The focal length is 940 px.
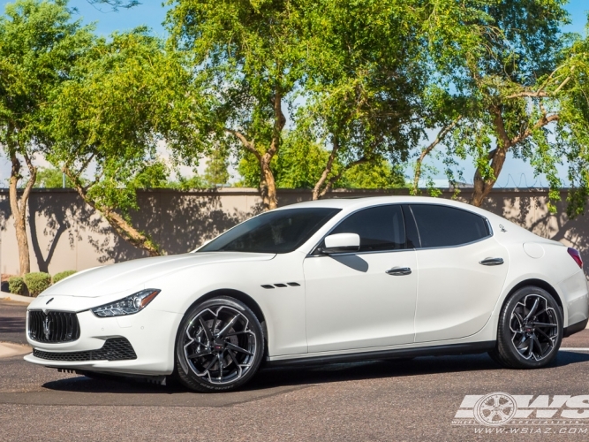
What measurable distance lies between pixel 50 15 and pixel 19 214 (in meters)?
5.59

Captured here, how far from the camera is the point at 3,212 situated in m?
28.2

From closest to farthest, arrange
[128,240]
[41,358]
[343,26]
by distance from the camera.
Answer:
[41,358], [343,26], [128,240]

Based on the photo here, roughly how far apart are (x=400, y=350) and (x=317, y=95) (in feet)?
36.3

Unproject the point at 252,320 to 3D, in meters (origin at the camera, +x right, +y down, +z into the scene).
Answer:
(-0.33, 0.78, 7.43)

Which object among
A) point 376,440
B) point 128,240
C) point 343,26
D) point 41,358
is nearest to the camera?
point 376,440

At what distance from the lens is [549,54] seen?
21127mm

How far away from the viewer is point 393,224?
8.53m

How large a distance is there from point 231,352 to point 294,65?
12684mm

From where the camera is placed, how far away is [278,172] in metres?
50.3

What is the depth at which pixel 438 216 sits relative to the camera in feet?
29.0

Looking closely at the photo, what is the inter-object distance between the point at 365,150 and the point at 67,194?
9.42 metres

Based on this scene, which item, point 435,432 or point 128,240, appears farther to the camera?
point 128,240

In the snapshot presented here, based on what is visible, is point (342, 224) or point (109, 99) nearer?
point (342, 224)

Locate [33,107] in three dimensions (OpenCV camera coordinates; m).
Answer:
(-7.09, -3.09, 25.70)

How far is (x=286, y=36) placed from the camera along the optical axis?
65.8 ft

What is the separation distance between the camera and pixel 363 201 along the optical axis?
856 centimetres

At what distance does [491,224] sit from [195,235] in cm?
1684

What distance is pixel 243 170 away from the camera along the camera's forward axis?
46624 millimetres

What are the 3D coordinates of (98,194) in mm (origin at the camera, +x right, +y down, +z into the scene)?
(-4594, -611, 22129)

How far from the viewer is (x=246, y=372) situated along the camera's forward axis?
7.40m

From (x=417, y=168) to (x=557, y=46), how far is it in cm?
439

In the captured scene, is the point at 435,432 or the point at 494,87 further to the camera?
the point at 494,87
